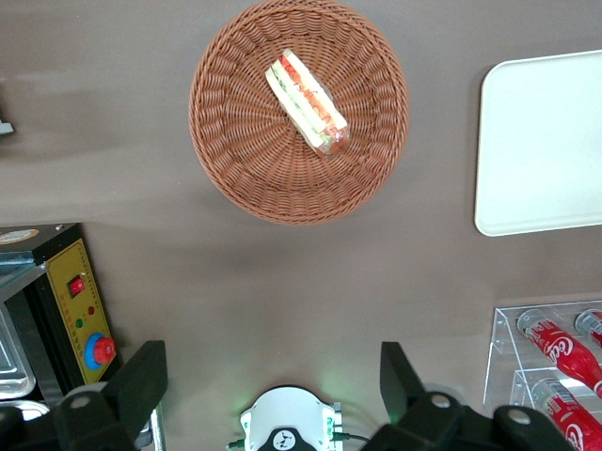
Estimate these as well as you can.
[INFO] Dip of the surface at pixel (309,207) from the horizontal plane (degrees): 54
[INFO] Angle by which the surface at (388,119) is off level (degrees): 66
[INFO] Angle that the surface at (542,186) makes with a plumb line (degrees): 90
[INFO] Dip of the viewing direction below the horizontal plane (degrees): 70
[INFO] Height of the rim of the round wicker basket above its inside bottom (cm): 5
